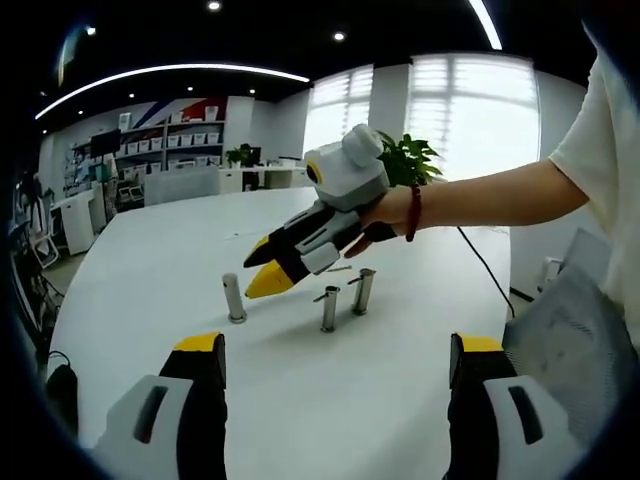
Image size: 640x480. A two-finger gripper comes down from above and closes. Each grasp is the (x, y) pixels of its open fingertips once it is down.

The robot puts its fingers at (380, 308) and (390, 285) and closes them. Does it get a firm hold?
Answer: No

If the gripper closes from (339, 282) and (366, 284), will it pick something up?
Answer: No

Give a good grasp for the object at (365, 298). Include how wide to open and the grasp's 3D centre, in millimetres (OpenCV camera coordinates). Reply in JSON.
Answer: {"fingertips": [[345, 289], [380, 292]], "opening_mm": 49, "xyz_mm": [39, 64, 284]}

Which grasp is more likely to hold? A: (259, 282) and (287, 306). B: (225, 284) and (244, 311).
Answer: B

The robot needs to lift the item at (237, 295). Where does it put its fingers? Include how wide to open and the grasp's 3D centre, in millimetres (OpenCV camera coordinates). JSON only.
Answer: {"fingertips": [[212, 294], [257, 296]], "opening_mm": 62, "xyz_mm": [-127, 65, 241]}

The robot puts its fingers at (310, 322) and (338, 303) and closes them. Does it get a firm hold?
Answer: Yes

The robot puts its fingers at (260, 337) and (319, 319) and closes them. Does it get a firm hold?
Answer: No

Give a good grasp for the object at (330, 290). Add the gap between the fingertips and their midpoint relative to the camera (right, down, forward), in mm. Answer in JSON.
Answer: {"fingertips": [[316, 296], [335, 326]], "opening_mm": 56, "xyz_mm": [-11, 78, 243]}

